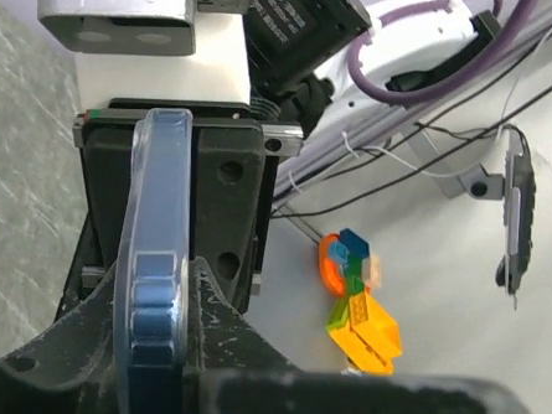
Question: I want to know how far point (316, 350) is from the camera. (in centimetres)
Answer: 83.7

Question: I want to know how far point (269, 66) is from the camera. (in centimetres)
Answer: 24.2

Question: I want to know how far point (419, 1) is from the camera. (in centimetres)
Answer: 42.2

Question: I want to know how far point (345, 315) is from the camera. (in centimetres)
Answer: 91.8

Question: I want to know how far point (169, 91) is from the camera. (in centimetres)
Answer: 17.8

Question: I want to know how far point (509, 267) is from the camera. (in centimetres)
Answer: 69.2

